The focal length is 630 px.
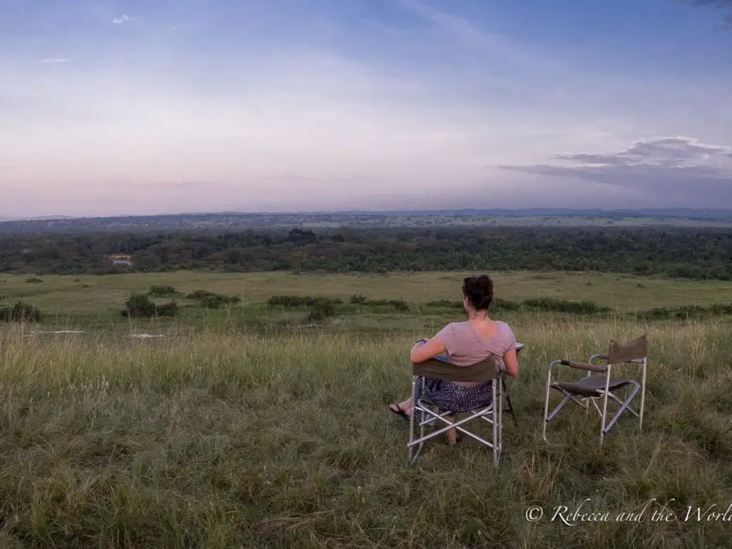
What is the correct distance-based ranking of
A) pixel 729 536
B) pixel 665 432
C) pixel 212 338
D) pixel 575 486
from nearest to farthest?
pixel 729 536 → pixel 575 486 → pixel 665 432 → pixel 212 338

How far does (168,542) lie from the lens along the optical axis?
2.73m

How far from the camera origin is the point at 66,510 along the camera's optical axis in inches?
114

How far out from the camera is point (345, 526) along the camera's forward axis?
2853 millimetres

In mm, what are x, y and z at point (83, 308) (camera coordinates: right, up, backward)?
(-10794, -1289, -23915)

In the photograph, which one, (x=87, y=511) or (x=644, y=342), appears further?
(x=644, y=342)

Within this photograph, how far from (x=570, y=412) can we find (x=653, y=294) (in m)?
28.1

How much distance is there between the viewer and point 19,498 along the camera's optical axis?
2991 mm

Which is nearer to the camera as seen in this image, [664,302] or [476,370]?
[476,370]

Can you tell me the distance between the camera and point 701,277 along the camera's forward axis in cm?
3645

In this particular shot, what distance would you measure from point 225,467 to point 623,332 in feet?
18.8

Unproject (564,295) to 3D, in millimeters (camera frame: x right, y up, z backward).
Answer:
(9292, -980, -29350)

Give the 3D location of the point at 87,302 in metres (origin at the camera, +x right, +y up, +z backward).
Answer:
(-11.64, -1.18, -26.24)

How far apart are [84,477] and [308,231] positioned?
70.2 metres

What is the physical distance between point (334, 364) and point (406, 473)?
8.07 feet

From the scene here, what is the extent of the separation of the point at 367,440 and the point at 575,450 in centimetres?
122

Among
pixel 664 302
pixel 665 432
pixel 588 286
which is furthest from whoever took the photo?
pixel 588 286

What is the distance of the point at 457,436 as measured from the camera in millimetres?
3998

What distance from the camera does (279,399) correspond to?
184 inches

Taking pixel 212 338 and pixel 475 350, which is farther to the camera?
pixel 212 338

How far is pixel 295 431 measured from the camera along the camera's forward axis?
3.94m

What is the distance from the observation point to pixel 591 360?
189 inches

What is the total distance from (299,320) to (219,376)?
16.4 metres
